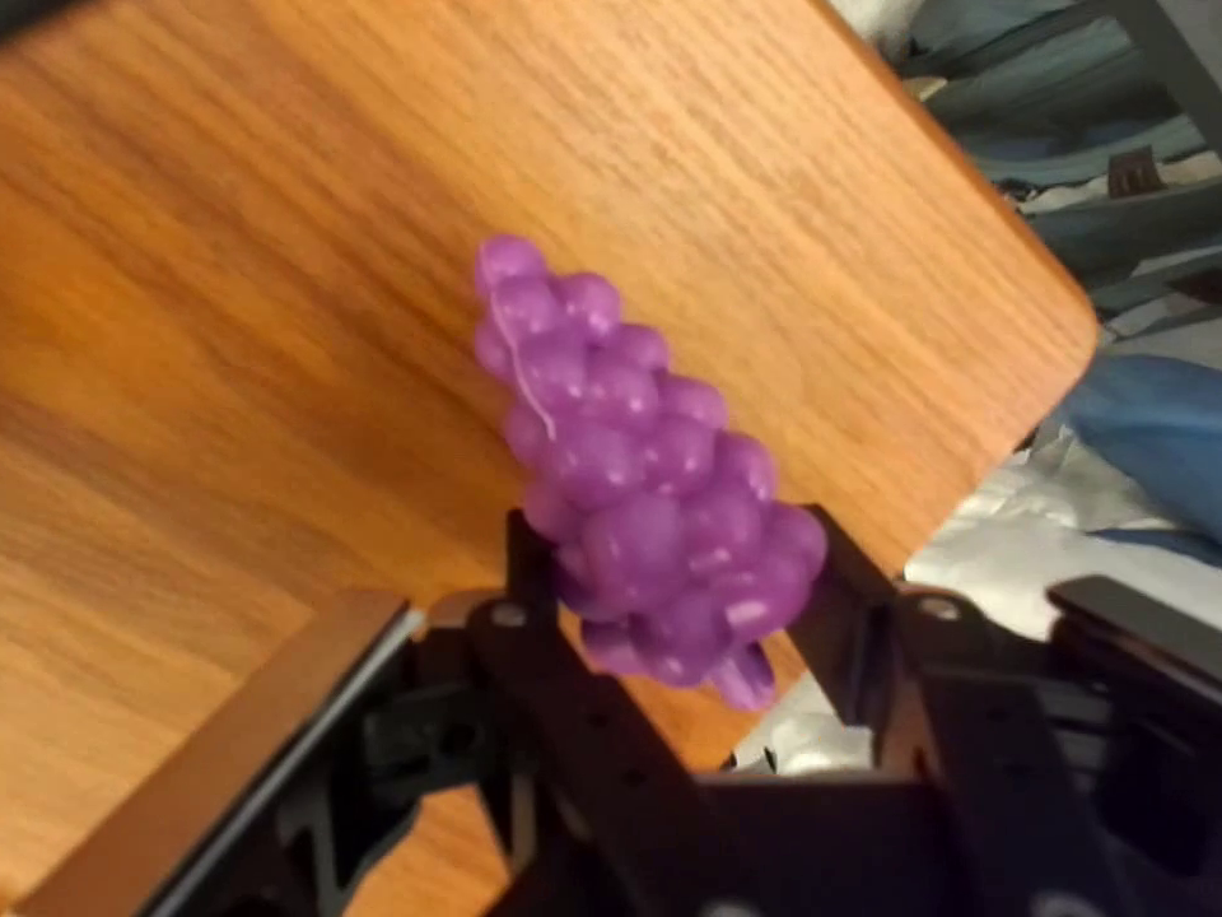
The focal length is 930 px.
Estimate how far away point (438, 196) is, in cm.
16.6
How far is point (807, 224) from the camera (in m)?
0.18
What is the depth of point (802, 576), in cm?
14.4
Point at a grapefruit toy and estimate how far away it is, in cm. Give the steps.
Pixel: (643, 484)
Edge pixels: (557, 276), (759, 709)
Size in pixels = √((759 - 557)² + (709 - 276)²) = 478 px
Physical size ≈ 7.8 cm
Distance from the camera = focal length · physical size / size in pixels = 930 · 7.8 / 478 = 15.2 cm
